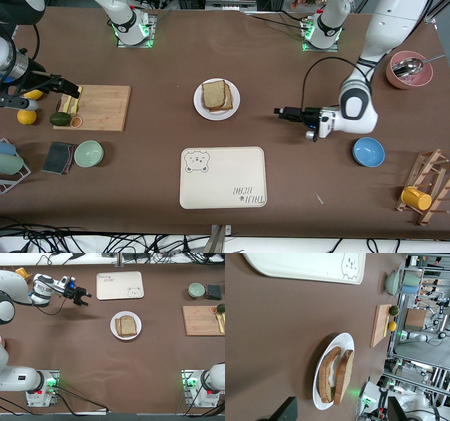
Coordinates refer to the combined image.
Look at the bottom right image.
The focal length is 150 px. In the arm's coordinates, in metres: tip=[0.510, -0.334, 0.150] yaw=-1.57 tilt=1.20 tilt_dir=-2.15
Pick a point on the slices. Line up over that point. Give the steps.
Slices: pixel (335, 373)
Spot straight below the gripper: (248, 361)
Gap right in the image ≈ 0.153 m
Gap up in the image ≈ -0.158 m
Image right, in the arm's axes = (cos(yaw), sin(yaw)) = (cos(-1.57), sin(-1.57)) = (0.001, -1.000)
Image up, in the arm's axes = (-sin(yaw), cos(yaw)) = (1.000, 0.001)
Move = gap right · image right + gap up · image up = 0.153 · (0.001, -1.000) + (-0.158) · (1.000, 0.001) = (-0.158, -0.153) m
Goal = tip + move = (0.510, -0.334) + (-0.158, -0.153) = (0.352, -0.487) m
Distance to move = √((-0.158)² + (-0.153)²) = 0.220 m
Lined up to begin with (within 0.02 m)? 0.220 ≥ 0.02, so no
